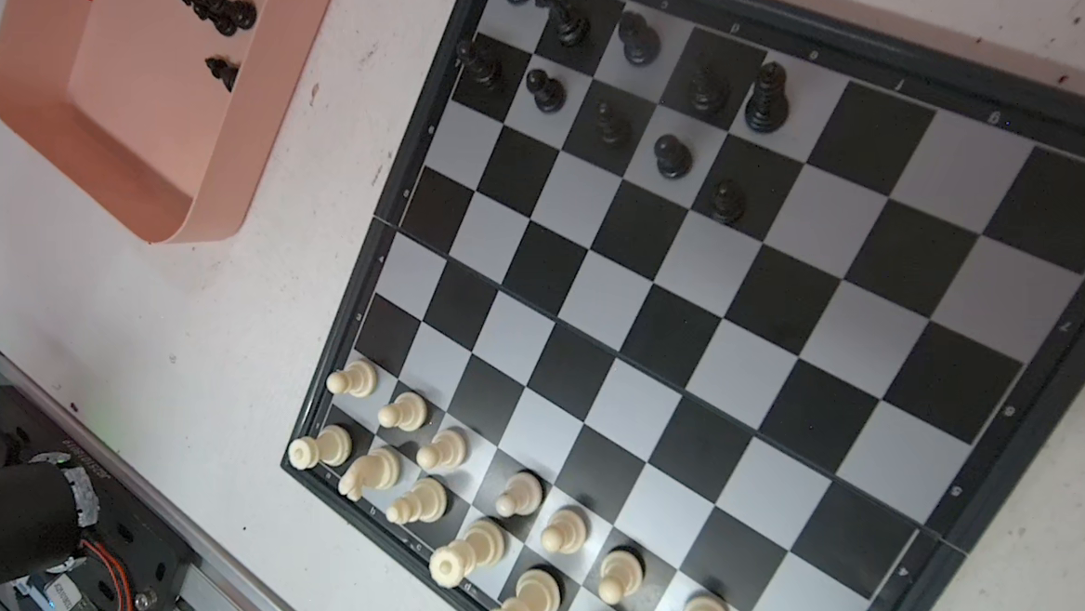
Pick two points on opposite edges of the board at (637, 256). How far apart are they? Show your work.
Actual size ≈ 24.7 cm
Edges: (417, 107), (1000, 502)
Apparent size = sqrt((1000 - 417)^2 + (502 - 107)^2) = 704 px
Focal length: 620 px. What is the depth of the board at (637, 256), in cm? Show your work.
Distance = focal length * actual size / apparent size = 620 * 24.7 / 704 = 21.8 cm
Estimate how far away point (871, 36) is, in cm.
20.0
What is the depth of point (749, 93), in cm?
21.6
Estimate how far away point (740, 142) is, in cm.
21.8
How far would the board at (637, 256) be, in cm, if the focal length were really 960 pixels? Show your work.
Distance = focal length * actual size / apparent size = 960 * 24.7 / 704 = 33.7 cm
